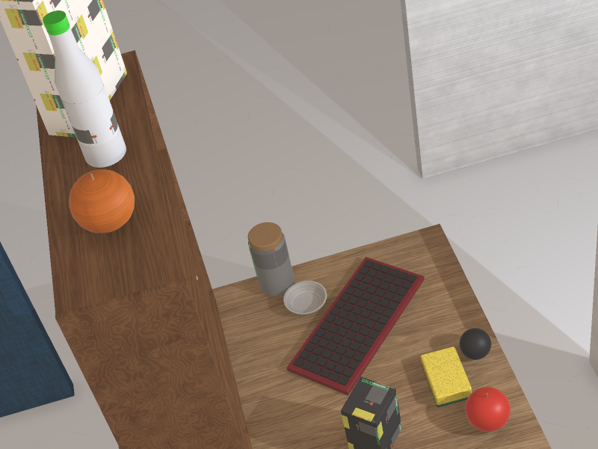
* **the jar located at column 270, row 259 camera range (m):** 2.00
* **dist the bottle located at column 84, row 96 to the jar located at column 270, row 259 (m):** 0.69
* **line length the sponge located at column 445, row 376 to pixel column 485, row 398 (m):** 0.11
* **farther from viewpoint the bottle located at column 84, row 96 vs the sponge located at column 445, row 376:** sponge
